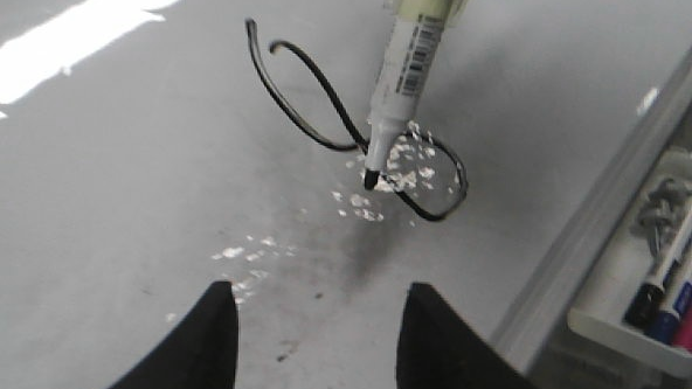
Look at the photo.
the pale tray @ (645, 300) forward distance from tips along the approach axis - 10 inches.
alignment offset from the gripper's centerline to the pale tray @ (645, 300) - Right 10 inches; down 7 inches.
